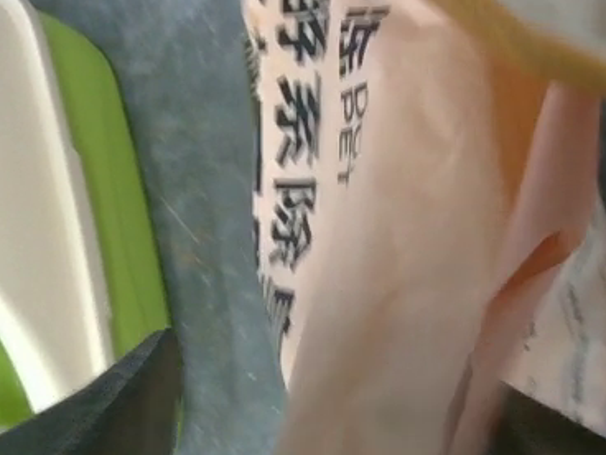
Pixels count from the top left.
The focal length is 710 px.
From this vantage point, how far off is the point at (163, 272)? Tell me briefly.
Seen from the camera, the point at (163, 272) lies at a depth of 48.1 centimeters.

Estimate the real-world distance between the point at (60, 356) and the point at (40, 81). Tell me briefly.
Between the point at (60, 356) and the point at (40, 81), the distance is 15.7 centimeters.

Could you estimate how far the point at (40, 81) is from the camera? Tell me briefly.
The camera sees the point at (40, 81) at a depth of 41.2 centimeters.

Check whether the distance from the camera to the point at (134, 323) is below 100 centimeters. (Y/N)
Y

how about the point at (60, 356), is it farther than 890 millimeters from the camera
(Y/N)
N

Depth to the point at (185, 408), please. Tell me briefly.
The camera sees the point at (185, 408) at a depth of 47.9 centimeters.

